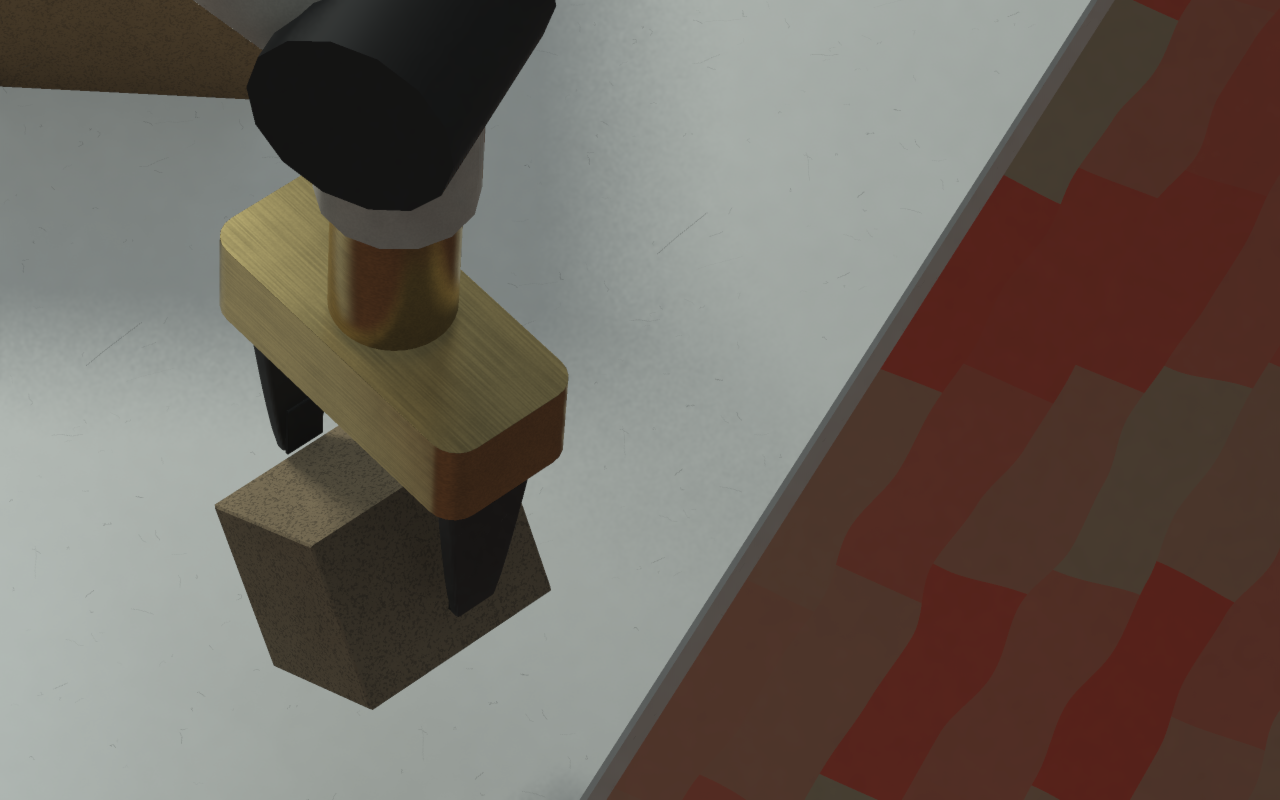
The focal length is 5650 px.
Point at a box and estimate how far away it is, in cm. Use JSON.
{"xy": [358, 573], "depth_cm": 202.4}
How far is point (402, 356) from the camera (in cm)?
194.7
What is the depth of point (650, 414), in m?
2.259
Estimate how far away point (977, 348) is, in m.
3.437
